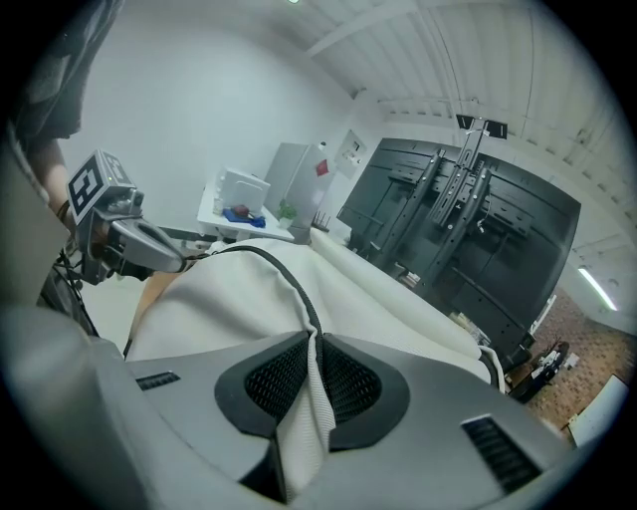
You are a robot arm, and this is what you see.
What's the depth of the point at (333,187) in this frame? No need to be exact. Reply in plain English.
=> In camera coordinates, the point at (333,187) has a depth of 219 cm.
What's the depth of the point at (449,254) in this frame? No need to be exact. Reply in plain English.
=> In camera coordinates, the point at (449,254) has a depth of 43 cm.
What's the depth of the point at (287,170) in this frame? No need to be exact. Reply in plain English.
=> In camera coordinates, the point at (287,170) has a depth of 146 cm.
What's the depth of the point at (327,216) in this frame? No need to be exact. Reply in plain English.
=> In camera coordinates, the point at (327,216) has a depth of 238 cm.
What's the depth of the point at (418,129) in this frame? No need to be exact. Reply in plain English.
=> In camera coordinates, the point at (418,129) has a depth of 183 cm.
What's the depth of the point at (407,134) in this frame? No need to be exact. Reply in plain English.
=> In camera coordinates, the point at (407,134) has a depth of 205 cm.
